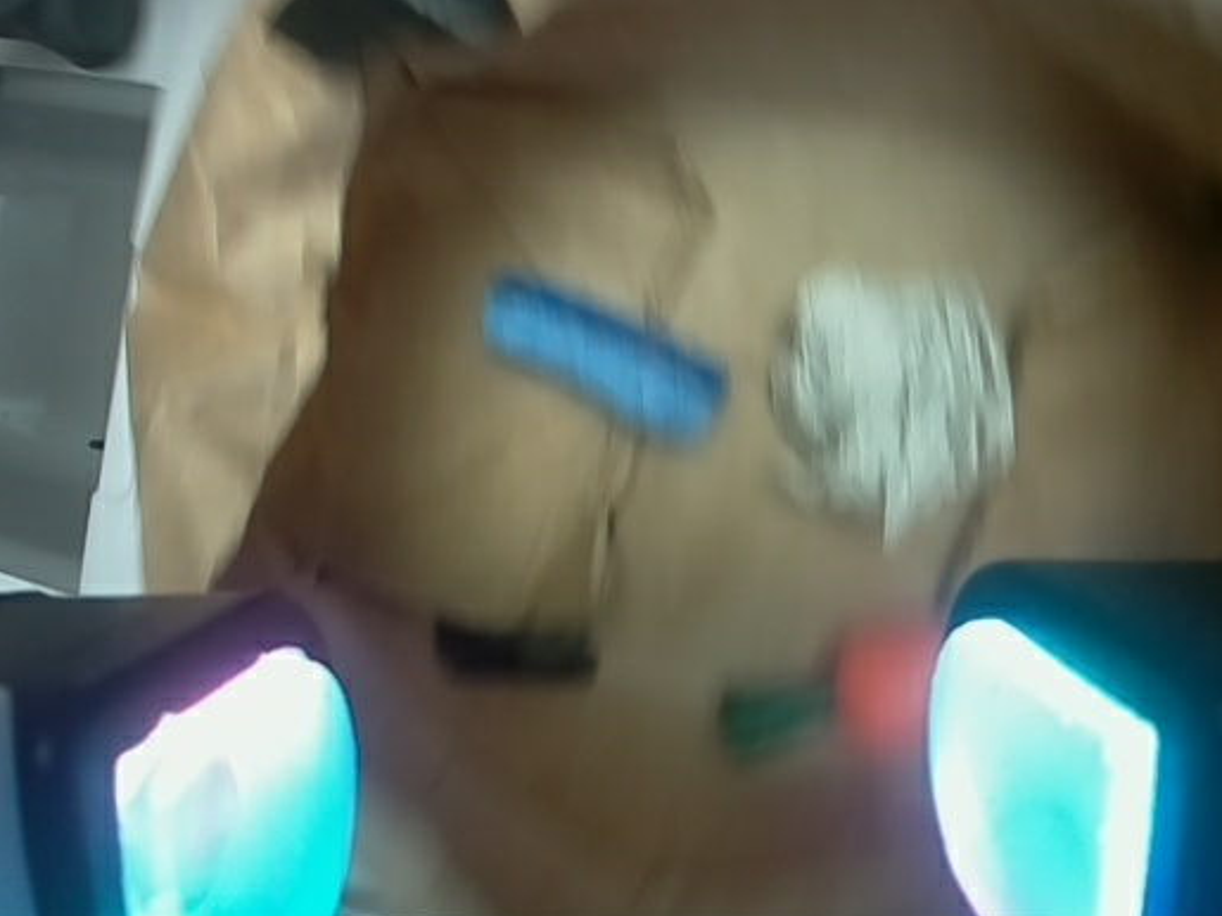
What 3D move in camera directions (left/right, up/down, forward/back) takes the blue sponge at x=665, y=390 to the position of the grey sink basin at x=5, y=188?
28.2 centimeters to the left; 8.6 centimeters up; 13.2 centimeters forward

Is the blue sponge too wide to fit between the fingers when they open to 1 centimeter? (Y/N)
Y

